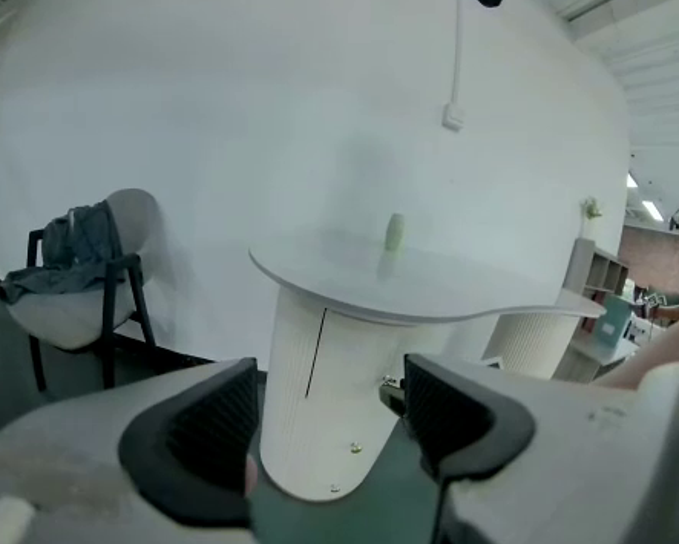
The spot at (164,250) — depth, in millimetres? Approximately 775 mm
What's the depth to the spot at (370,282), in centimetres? Approximately 37.5 cm
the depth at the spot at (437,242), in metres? Approximately 0.931 m
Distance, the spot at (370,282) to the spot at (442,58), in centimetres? Approximately 103.1 cm
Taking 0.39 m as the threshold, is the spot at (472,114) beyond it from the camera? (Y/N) Y
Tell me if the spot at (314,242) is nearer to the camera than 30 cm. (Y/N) N
